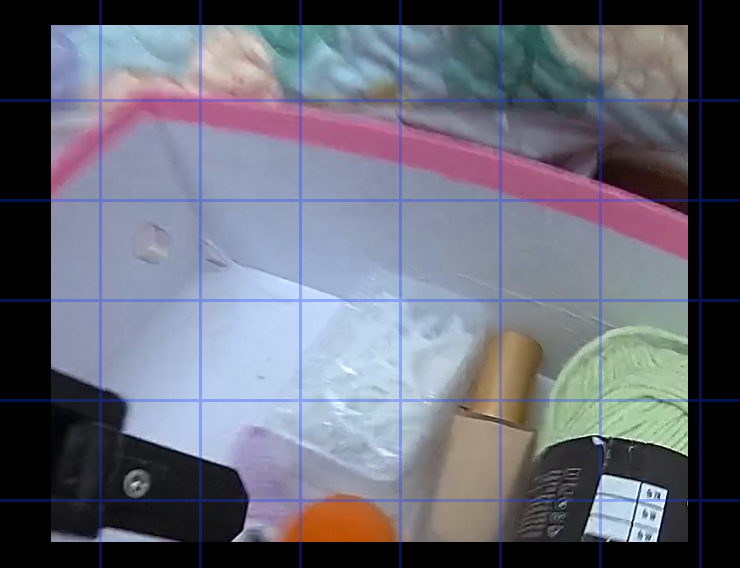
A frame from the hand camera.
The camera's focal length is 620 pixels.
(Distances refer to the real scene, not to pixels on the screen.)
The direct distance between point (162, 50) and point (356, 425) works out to 0.196 metres.
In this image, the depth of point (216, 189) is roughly 0.286 metres.
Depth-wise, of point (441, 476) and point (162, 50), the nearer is point (441, 476).
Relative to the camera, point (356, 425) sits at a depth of 0.232 metres.
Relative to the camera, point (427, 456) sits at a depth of 0.225 metres.
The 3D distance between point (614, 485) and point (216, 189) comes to 0.212 metres.
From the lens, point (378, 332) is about 0.260 metres away.
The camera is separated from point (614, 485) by 0.160 metres.
